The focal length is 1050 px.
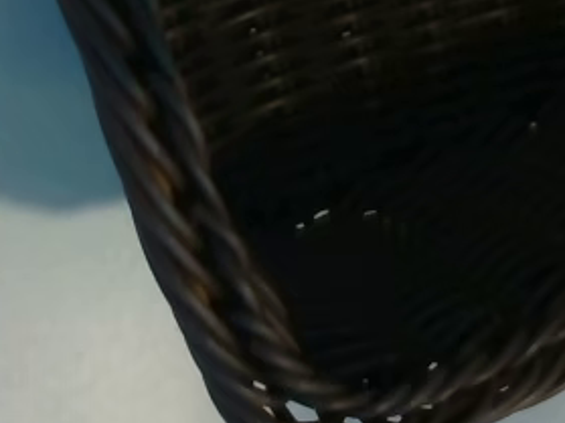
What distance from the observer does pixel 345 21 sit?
0.263m

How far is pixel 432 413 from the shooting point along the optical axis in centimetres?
20.0

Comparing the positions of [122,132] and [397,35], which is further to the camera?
[397,35]

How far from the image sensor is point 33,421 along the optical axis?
27.4cm

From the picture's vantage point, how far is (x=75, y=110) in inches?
10.22

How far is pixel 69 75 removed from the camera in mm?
257

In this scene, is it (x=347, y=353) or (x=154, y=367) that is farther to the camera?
(x=154, y=367)

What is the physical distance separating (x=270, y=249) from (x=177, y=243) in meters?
0.080

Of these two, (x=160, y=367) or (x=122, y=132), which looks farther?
(x=160, y=367)

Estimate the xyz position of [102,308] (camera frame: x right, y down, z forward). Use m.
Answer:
(-0.047, 0.025, 0.274)

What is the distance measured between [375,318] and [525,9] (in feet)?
0.361

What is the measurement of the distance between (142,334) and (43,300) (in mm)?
29

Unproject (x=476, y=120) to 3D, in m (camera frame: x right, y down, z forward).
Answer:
(0.052, -0.024, 0.279)

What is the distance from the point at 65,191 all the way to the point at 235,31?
5.9 centimetres

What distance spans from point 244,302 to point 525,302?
2.58 inches

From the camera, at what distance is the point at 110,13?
16.0cm

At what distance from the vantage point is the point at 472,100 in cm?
27.9

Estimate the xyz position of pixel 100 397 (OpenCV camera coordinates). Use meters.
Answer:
(-0.048, 0.049, 0.279)

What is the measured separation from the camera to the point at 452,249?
0.239m

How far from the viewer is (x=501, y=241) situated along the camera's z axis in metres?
0.237

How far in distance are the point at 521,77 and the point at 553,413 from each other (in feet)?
0.352
